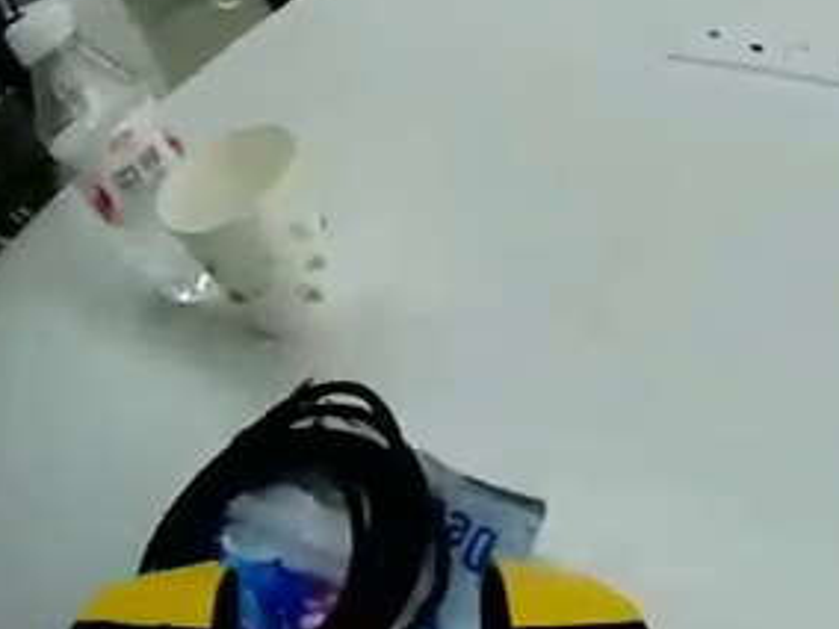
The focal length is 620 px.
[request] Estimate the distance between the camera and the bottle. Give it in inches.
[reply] 10.3 in
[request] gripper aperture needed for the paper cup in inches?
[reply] 2.1 in
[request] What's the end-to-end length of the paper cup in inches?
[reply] 3.6 in
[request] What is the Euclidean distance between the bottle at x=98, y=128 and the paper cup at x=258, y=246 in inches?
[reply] 3.8 in
